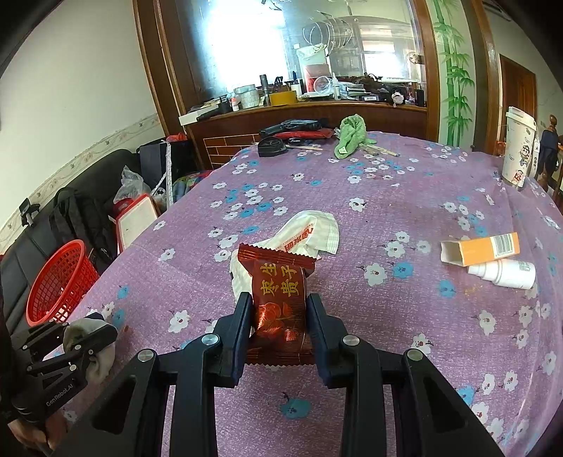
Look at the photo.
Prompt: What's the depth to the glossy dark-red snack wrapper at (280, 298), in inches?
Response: About 4.3 inches from the camera.

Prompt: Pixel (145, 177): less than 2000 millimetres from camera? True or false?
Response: True

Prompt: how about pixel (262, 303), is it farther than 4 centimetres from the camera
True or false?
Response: True

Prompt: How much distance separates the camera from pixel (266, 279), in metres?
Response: About 0.115 metres from the camera.

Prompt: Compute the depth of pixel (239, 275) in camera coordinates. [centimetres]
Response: That's 20.6 centimetres.

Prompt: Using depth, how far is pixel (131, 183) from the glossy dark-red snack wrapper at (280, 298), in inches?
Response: 44.4 inches

